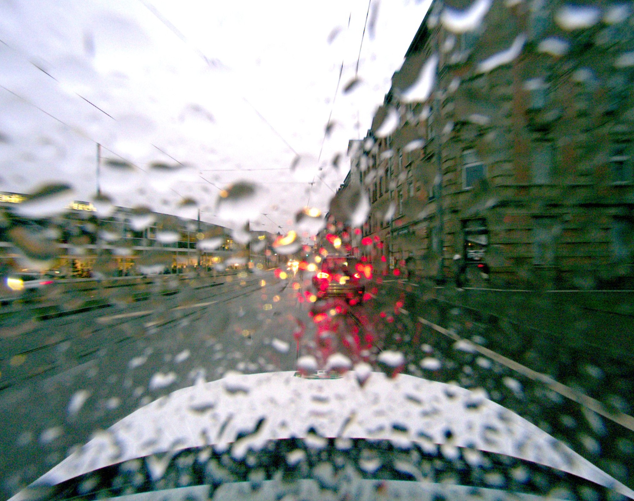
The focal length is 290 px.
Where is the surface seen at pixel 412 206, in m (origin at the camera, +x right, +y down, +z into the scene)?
(6.97, -3.13, 21.70)

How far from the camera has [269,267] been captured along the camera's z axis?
60.4 m

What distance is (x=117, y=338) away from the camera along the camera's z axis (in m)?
5.72

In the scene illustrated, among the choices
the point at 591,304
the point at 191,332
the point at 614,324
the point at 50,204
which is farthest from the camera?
the point at 50,204

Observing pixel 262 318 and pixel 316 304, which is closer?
pixel 262 318

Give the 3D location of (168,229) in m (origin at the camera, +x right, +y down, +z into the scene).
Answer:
(-18.06, -2.55, 35.51)

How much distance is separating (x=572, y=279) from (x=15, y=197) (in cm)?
3739

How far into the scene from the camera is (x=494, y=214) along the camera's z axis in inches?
570

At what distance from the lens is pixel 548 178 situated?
14598 mm

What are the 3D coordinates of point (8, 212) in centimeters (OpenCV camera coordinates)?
(-2394, -287, 2251)

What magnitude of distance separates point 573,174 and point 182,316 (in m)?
18.1

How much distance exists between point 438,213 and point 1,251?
3229cm

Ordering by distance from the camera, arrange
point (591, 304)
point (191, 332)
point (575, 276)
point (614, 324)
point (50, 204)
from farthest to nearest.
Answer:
point (50, 204) > point (575, 276) > point (591, 304) > point (614, 324) > point (191, 332)

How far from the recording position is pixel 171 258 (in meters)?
35.8

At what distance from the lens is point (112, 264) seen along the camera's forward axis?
2917 centimetres

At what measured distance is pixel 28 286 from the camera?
13661mm

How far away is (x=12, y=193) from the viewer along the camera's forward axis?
22804mm

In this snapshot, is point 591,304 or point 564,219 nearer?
point 591,304

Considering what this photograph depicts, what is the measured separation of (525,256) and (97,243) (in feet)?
106

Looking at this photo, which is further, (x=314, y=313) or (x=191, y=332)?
(x=314, y=313)

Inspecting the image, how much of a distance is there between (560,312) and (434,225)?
1044 cm

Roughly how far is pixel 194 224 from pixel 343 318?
33.9m

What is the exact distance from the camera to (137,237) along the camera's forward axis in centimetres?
3531
